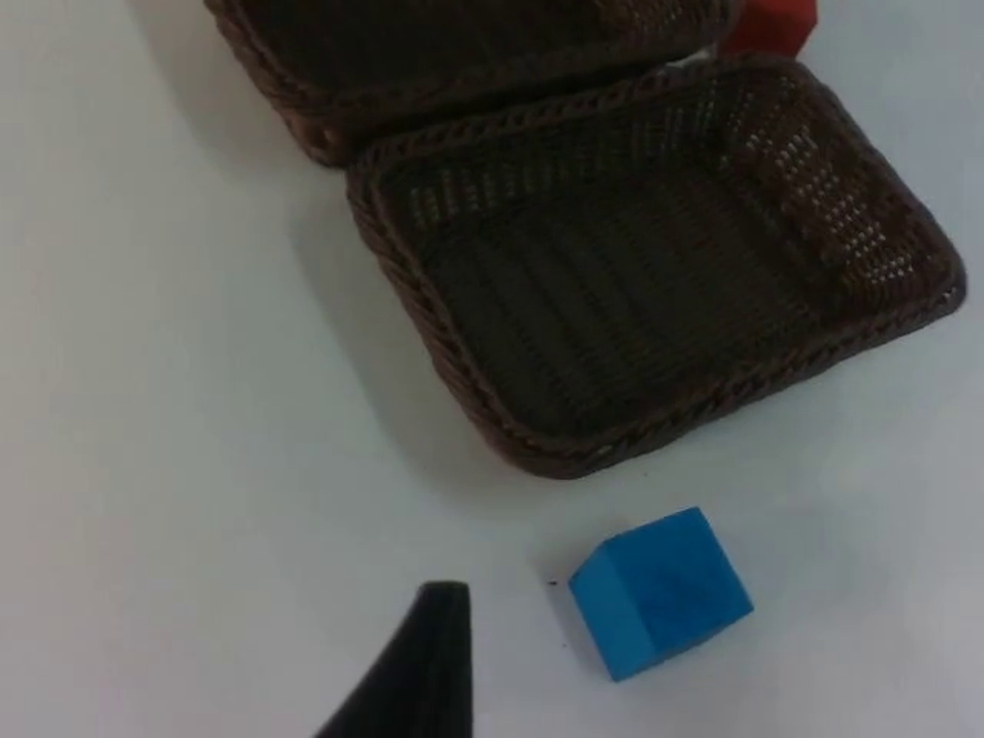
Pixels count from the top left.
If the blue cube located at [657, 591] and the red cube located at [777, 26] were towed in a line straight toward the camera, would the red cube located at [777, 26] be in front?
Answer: no
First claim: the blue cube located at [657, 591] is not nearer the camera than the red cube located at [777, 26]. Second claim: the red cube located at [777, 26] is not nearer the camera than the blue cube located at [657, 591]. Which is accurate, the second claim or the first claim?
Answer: the second claim
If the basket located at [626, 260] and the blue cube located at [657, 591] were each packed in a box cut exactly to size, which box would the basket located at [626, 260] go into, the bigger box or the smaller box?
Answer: the bigger box
